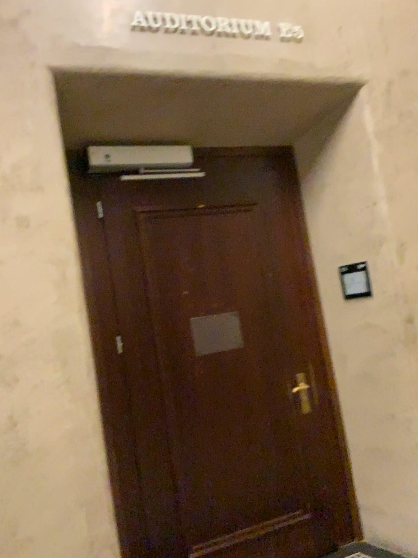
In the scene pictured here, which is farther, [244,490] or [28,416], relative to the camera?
[244,490]

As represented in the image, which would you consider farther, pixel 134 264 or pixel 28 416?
pixel 134 264

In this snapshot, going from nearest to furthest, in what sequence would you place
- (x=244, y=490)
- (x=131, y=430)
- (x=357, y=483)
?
1. (x=131, y=430)
2. (x=244, y=490)
3. (x=357, y=483)

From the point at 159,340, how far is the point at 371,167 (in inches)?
60.1

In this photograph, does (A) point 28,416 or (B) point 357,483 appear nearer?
(A) point 28,416

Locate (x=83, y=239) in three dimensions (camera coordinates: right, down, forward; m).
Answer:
(-0.68, -0.22, 2.70)

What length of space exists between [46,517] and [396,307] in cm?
202

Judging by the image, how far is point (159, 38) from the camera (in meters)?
2.33

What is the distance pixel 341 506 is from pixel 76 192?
2474 millimetres

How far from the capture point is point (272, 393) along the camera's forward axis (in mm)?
2973

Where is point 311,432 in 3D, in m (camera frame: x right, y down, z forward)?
(0.63, 0.95, 3.05)

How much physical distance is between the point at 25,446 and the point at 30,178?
107cm

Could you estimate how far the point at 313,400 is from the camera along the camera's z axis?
308 cm

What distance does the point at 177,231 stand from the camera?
2880 mm

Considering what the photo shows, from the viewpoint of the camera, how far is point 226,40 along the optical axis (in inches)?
96.9

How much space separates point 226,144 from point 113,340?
4.45 ft

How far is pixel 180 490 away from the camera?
2.71m

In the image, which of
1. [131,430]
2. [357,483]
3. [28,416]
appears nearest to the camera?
[28,416]

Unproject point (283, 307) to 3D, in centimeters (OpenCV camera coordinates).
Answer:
(46, 18, 307)

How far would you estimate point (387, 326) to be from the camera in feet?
9.16

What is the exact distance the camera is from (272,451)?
9.63ft

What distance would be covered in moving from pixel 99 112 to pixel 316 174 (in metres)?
1.39

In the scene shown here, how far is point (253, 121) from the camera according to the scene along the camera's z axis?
2859mm
